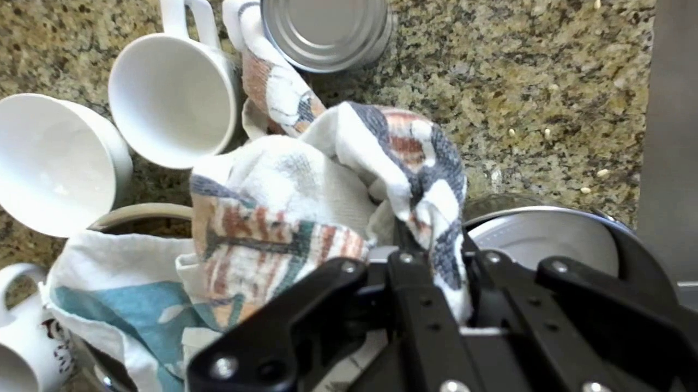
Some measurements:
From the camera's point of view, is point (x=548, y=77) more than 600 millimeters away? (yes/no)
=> No.
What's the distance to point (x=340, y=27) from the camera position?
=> About 236 millimeters.
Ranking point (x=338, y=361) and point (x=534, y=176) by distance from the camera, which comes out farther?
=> Point (x=534, y=176).
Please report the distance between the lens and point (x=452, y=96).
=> About 343 millimeters.
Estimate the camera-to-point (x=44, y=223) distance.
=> About 361 millimeters.
